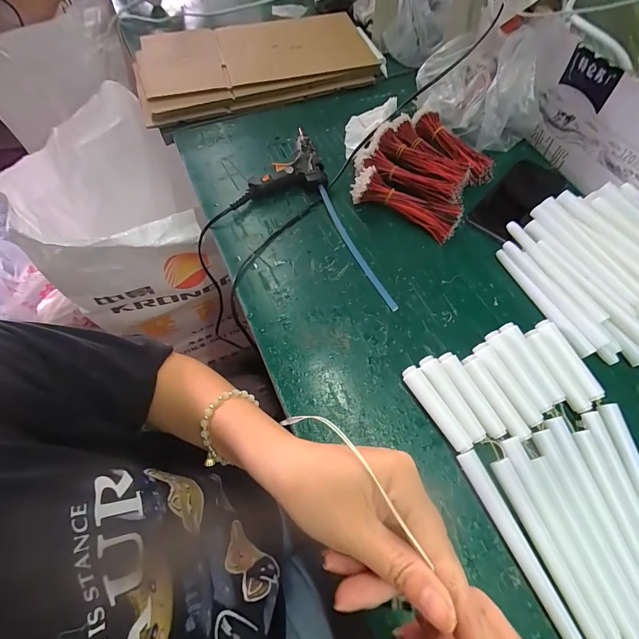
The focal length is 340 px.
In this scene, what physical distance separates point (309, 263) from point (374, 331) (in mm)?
121

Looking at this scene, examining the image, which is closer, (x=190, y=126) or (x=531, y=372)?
(x=531, y=372)

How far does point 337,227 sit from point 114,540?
38.3cm

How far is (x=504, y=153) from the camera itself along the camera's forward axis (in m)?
0.52

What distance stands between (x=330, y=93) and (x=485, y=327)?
0.47 meters

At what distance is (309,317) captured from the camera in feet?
1.30

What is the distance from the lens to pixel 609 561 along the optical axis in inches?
10.83

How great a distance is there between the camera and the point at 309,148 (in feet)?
1.62

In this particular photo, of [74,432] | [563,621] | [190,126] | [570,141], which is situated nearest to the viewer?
[74,432]

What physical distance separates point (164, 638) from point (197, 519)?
93 millimetres

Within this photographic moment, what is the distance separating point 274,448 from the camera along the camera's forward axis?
21.2 centimetres

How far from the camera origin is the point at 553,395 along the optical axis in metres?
0.34

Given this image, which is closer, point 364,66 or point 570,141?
point 570,141

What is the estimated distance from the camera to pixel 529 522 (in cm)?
29.0

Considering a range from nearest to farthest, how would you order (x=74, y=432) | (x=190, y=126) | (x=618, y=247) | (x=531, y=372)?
(x=74, y=432), (x=531, y=372), (x=618, y=247), (x=190, y=126)

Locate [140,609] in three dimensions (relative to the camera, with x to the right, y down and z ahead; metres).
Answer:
(-0.106, 0.172, 0.205)

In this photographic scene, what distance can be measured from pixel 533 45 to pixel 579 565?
56.7 cm

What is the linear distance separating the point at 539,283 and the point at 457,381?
16.4 cm

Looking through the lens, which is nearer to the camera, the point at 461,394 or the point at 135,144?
the point at 461,394

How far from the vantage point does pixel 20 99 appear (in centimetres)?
96.2

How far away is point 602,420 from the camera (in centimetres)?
32.3

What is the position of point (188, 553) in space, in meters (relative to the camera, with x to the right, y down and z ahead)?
(-0.105, 0.188, 0.277)

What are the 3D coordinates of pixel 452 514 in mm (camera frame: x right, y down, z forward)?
(116, 170, 300)
